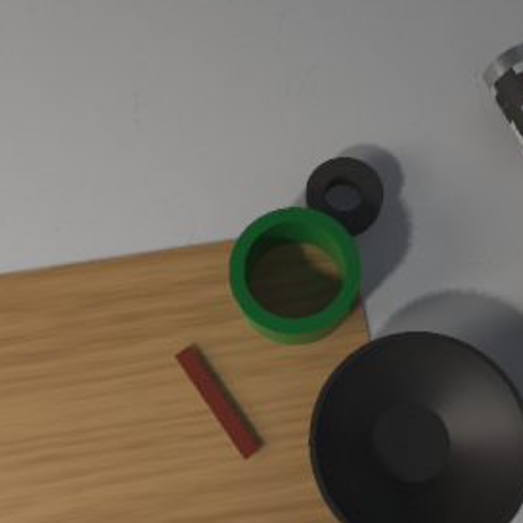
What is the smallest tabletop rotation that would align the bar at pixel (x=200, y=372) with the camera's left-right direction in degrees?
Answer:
55
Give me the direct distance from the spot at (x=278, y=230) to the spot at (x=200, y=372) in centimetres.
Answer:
13
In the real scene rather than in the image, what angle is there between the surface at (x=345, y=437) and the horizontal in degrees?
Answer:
40
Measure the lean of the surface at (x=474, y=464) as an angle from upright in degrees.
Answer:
50
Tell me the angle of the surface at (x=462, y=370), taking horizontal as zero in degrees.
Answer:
44
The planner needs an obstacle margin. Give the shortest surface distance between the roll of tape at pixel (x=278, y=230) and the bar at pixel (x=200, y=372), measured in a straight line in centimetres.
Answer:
5
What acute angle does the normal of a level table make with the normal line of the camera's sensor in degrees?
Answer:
18
